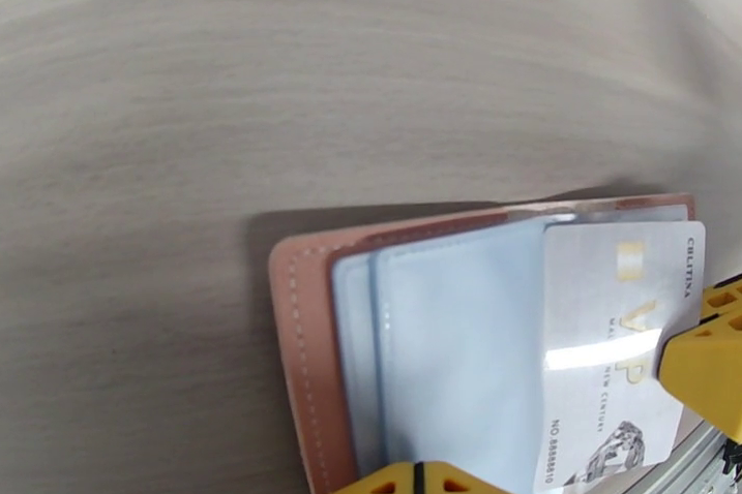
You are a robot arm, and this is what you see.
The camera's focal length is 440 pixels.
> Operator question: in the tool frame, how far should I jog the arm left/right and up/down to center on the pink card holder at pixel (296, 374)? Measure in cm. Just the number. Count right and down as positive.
[-2.4, -2.9]
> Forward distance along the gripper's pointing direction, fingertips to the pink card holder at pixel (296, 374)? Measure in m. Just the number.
0.006
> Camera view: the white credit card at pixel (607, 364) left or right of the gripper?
right
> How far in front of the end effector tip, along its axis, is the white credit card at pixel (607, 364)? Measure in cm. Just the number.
3.0
